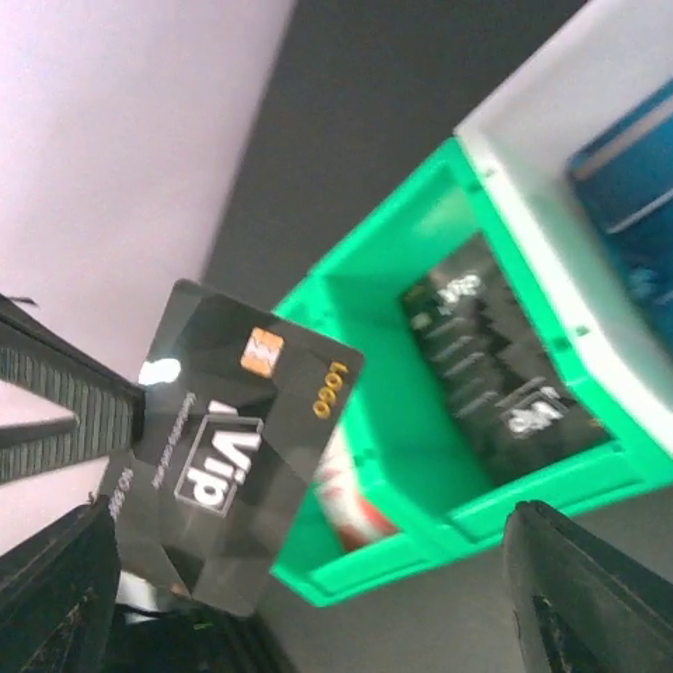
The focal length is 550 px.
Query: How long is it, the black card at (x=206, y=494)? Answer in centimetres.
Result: about 8 cm
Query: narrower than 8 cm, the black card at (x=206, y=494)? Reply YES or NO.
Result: YES
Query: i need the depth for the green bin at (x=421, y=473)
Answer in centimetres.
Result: about 29 cm
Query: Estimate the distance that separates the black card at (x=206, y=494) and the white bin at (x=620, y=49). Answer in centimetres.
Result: about 27 cm
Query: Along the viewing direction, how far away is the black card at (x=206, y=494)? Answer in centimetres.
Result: about 15 cm
